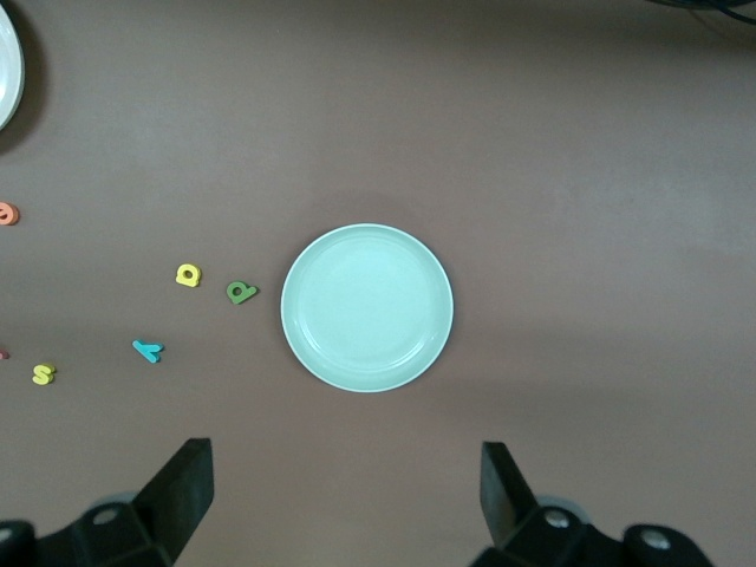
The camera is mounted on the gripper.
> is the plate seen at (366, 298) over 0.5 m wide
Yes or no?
no
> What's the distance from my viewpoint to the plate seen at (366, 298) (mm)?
550 mm
